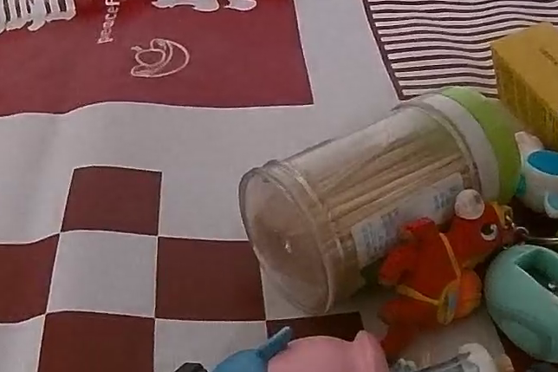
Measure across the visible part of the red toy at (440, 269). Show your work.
Actual size ≈ 4.5 cm
Edges: (384, 302), (513, 227)
Size in the image = √((513 − 384)² + (302 − 227)²) = 149 px
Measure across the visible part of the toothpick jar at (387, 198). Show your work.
Actual size ≈ 8.7 cm
Edges: (254, 256), (515, 143)
Size in the image = √((515 − 254)² + (256 − 143)²) = 284 px
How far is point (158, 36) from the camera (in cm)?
29.8
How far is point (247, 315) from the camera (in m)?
0.19
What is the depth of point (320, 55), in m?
0.30
